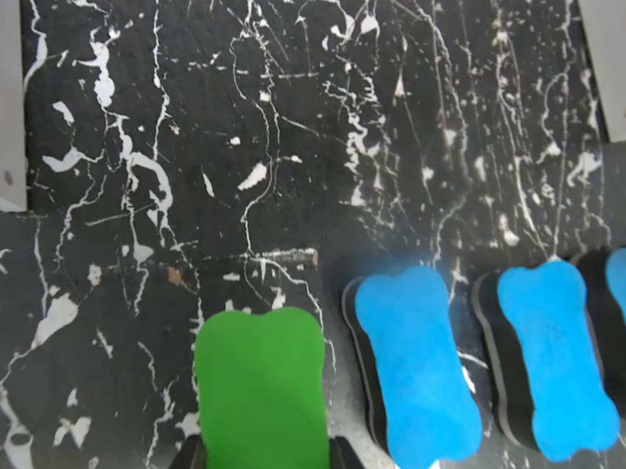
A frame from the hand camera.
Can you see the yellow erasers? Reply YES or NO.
NO

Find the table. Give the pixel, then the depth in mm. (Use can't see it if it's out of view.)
163,122, 149mm

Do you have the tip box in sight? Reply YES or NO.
NO

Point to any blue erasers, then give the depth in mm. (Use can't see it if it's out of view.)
416,366, 131mm

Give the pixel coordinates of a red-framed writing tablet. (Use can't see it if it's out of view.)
can't see it

